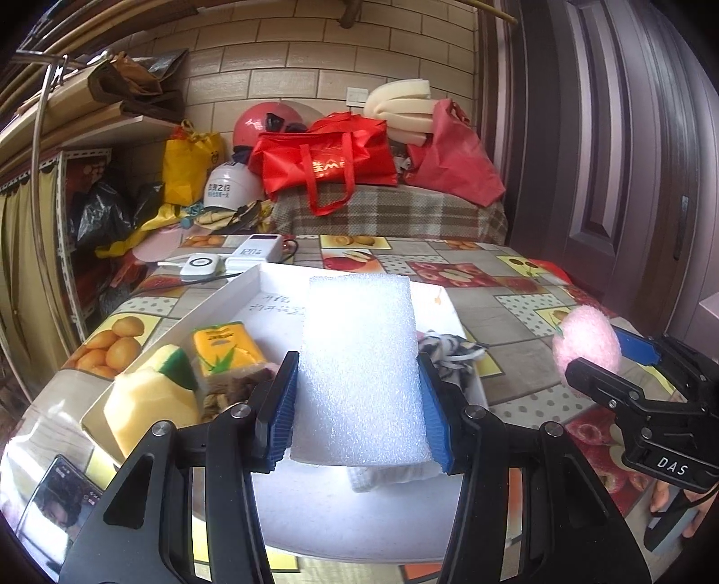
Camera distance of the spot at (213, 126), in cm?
It's about 84 cm away.
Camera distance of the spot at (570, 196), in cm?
It's about 70 cm away.
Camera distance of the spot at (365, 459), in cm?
It's about 9 cm away.
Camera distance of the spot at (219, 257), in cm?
It's about 44 cm away.
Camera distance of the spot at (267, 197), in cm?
It's about 84 cm away.
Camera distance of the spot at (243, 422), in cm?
It's about 7 cm away.
